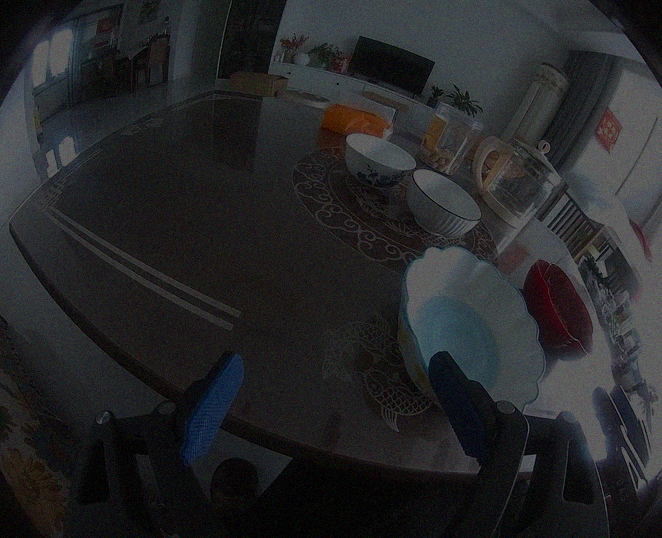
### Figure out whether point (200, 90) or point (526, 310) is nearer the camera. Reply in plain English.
Measured from the camera, the closer of point (526, 310) and point (200, 90) is point (526, 310).

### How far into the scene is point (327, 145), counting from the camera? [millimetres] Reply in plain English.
The depth at point (327, 145) is 424 mm.

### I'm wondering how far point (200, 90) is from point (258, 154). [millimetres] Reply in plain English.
The distance separating point (258, 154) and point (200, 90) is roughly 3161 mm.

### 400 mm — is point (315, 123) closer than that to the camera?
no

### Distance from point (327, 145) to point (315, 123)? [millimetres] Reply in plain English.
In the real scene, point (315, 123) and point (327, 145) are separated by 126 mm, point to point.

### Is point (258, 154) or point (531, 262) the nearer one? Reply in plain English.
Of point (258, 154) and point (531, 262), the lower depth value goes to point (258, 154).

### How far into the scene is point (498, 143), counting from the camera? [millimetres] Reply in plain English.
Looking through the camera, point (498, 143) is about 395 mm away.

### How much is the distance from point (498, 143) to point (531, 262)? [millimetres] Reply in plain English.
Point (498, 143) and point (531, 262) are 260 mm apart.

